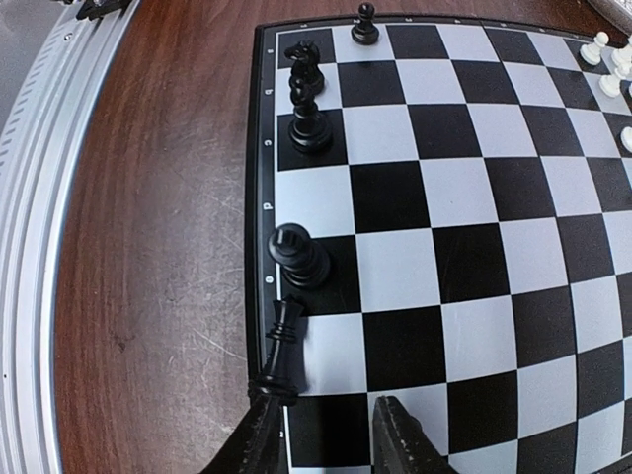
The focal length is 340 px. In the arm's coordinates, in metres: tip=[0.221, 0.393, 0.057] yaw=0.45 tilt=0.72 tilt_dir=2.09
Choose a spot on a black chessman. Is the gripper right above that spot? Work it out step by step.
Black chessman: pixel (310, 130)
Spot straight below the gripper: (331, 398)
Error right in the image ≈ -0.006 m
Error up in the image ≈ 0.109 m
Image right, in the arm's axes = (cos(yaw), sin(yaw)) = (cos(0.45), sin(0.45)) = (0.900, 0.435)
Image up, in the arm's axes = (-sin(yaw), cos(yaw)) = (-0.435, 0.900)
Move = error right × image right + error up × image up = -0.006 × (0.900, 0.435) + 0.109 × (-0.435, 0.900) = (-0.053, 0.095) m
New position = tip + move = (0.221, 0.393) + (-0.053, 0.095) = (0.168, 0.488) m
Distance to move = √((-0.053)² + 0.095²) = 0.109 m
Lined up (within 0.02 m)? 0.109 ≥ 0.02, so no
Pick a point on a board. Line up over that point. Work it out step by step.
Board: pixel (466, 201)
Spot straight below the gripper: (331, 398)
Error right in the image ≈ 0.060 m
Error up in the image ≈ 0.078 m
Image right, in the arm's axes = (cos(yaw), sin(yaw)) = (cos(0.45), sin(0.45)) = (0.900, 0.435)
Image up, in the arm's axes = (-sin(yaw), cos(yaw)) = (-0.435, 0.900)
Move = error right × image right + error up × image up = 0.060 × (0.900, 0.435) + 0.078 × (-0.435, 0.900) = (0.020, 0.096) m
New position = tip + move = (0.221, 0.393) + (0.020, 0.096) = (0.241, 0.489) m
Distance to move = √(0.020² + 0.096²) = 0.098 m
Lined up before moving (within 0.02 m)? 0.098 ≥ 0.02, so no
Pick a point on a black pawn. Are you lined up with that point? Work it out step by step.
Black pawn: pixel (365, 34)
Spot straight below the gripper: (331, 398)
Error right in the image ≈ 0.024 m
Error up in the image ≈ 0.175 m
Image right, in the arm's axes = (cos(yaw), sin(yaw)) = (cos(0.45), sin(0.45)) = (0.900, 0.435)
Image up, in the arm's axes = (-sin(yaw), cos(yaw)) = (-0.435, 0.900)
Move = error right × image right + error up × image up = 0.024 × (0.900, 0.435) + 0.175 × (-0.435, 0.900) = (-0.055, 0.168) m
New position = tip + move = (0.221, 0.393) + (-0.055, 0.168) = (0.166, 0.561) m
Distance to move = √((-0.055)² + 0.168²) = 0.177 m
Lined up (within 0.02 m)? 0.177 ≥ 0.02, so no
